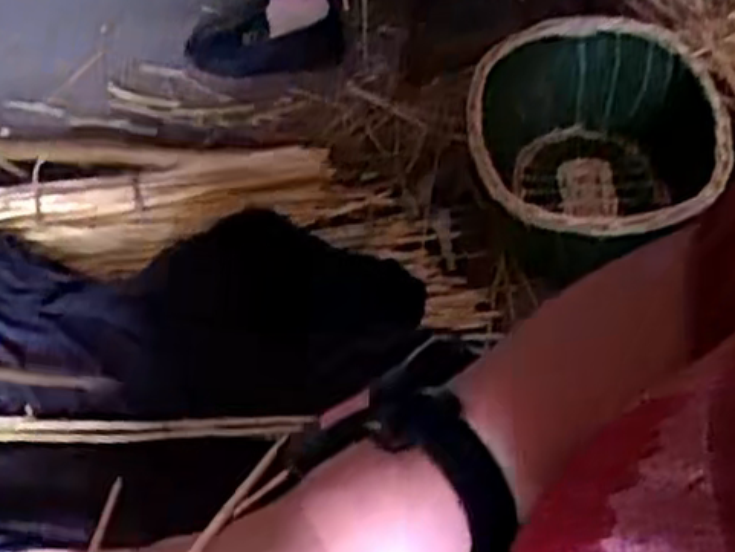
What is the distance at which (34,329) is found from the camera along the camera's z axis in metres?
1.23

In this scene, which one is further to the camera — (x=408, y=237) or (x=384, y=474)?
(x=408, y=237)

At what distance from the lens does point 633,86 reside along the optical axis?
160.2cm

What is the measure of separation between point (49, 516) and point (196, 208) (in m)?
0.53

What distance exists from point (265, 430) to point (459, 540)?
78.1 centimetres

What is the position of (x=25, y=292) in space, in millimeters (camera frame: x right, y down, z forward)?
(-414, 21, 1247)

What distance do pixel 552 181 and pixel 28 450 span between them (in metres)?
0.87

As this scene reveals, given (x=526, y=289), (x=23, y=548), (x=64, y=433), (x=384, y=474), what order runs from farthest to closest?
1. (x=526, y=289)
2. (x=64, y=433)
3. (x=23, y=548)
4. (x=384, y=474)

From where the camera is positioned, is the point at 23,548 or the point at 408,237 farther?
the point at 408,237

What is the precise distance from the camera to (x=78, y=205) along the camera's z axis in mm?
1407

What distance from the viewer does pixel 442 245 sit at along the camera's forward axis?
1.47 meters

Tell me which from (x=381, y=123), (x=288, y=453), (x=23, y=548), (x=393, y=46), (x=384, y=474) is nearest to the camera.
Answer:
(x=384, y=474)

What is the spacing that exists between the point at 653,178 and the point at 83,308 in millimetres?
871

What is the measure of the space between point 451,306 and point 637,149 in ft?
1.46

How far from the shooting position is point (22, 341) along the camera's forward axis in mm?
1228

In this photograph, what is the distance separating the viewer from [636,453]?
254 mm

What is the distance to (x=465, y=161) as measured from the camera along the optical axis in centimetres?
162.4

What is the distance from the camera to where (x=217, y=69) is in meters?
1.77

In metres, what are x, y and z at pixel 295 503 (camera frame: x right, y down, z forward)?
(-0.027, 0.085, 0.393)

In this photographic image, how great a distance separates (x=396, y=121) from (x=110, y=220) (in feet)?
1.74

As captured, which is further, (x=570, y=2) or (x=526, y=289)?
(x=570, y=2)

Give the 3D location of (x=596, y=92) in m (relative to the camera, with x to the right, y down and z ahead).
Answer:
(0.344, -0.277, 1.613)

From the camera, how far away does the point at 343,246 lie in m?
1.39
